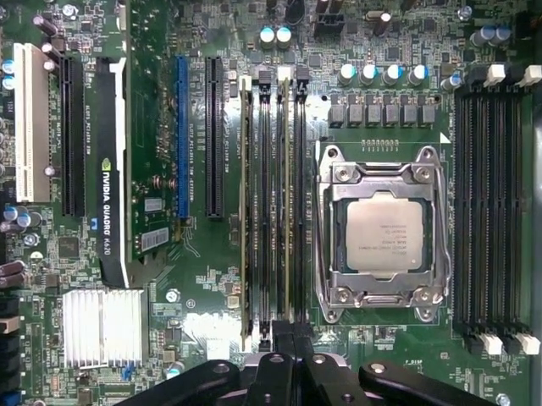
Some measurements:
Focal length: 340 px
**Compute the depth of the processor socket at (380, 233) in camera coordinates. (in cm)**
About 18.9cm.

**How far is point (387, 216) from where the picture was taken (cm)?**
Maybe 18.9cm.

**From where this photo was taken, how far away is point (422, 351) (cm)?**
Close to 19.7cm.

**From this vantage point, how far off is point (275, 220) (cm)?**
Around 19.4cm.

**Range to point (181, 54) (cm)?**
Depth: 19.4cm.

**Report the depth value at point (417, 260). (in cm)**
18.9cm from the camera.

